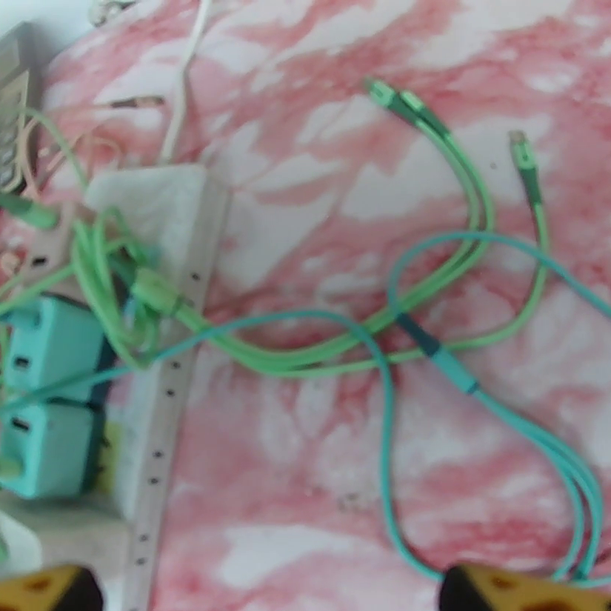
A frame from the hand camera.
> Which side edge of the frame is the teal plugs located at (60, 449) closest to: right or left?
left
> From which side should air be blown at the strip located at (175, 371) to move it away from the photo's middle, left or right?
right
> Which direction should the strip located at (175, 371) be nudged, left or right, to bring it sideways toward the teal plugs located at (60, 449) in the picture?
left
